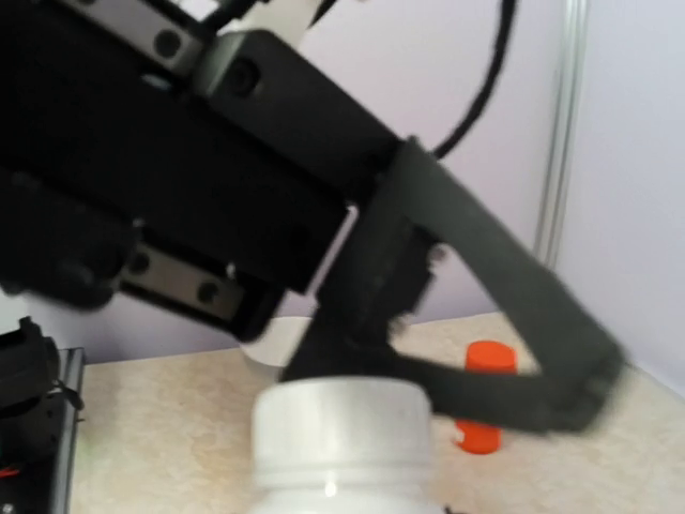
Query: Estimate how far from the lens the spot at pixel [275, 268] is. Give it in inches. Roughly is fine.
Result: 5
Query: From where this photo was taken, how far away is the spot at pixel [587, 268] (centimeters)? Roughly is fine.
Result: 83
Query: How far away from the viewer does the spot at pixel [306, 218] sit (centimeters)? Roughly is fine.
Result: 13
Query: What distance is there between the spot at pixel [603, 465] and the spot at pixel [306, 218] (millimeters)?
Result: 525
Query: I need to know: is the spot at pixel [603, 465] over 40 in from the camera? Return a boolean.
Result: False
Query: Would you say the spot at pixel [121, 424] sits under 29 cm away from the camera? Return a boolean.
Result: False
